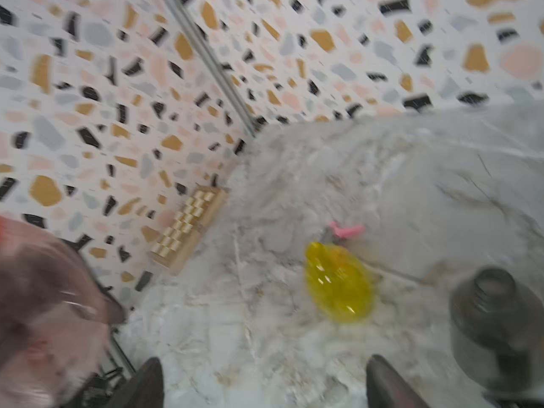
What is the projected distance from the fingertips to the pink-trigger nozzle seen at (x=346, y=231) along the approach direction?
~14.6 inches

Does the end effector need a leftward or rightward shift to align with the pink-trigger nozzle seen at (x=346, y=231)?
Right

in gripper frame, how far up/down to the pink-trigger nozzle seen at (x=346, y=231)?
6.6 inches down

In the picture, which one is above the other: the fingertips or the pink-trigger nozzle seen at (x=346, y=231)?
The pink-trigger nozzle seen at (x=346, y=231)

